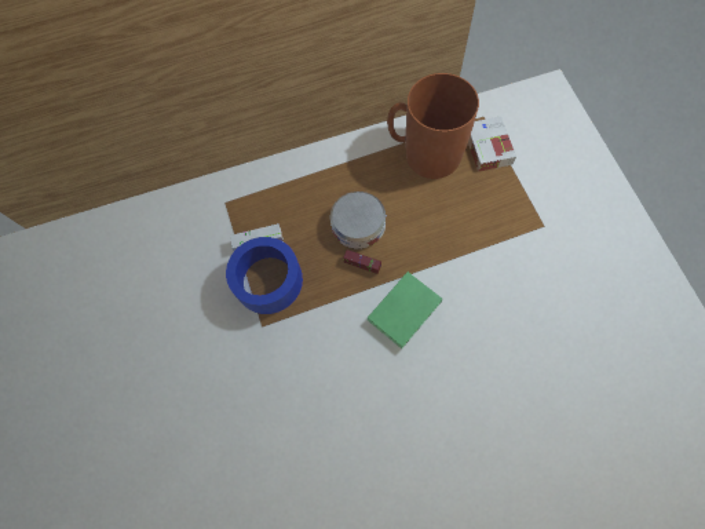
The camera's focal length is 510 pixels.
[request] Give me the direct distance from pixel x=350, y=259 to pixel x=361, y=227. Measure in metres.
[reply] 0.050 m.
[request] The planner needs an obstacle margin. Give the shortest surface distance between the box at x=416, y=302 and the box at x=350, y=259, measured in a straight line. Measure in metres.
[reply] 0.034 m.
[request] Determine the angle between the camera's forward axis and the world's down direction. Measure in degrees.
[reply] 21°.
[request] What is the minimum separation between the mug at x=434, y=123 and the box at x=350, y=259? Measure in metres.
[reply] 0.167 m.
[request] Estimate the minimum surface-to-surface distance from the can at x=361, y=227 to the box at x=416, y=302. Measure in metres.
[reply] 0.069 m.
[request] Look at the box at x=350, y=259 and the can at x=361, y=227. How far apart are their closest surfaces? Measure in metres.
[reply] 0.010 m.
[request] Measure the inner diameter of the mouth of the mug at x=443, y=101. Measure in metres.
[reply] 0.096 m.
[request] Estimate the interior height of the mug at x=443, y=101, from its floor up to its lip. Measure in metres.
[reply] 0.133 m.
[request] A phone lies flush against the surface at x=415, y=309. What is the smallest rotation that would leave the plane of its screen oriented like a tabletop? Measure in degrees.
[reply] 0°.
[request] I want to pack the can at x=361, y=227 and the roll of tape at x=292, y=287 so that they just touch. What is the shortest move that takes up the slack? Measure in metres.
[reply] 0.070 m.
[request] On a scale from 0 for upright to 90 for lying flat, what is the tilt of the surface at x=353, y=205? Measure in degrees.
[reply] 90°.
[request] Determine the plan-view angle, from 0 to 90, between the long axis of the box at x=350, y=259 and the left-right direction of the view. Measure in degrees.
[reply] 21°.
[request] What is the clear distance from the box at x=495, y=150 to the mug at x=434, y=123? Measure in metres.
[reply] 0.014 m.
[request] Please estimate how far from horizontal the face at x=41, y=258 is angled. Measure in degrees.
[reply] 0°.
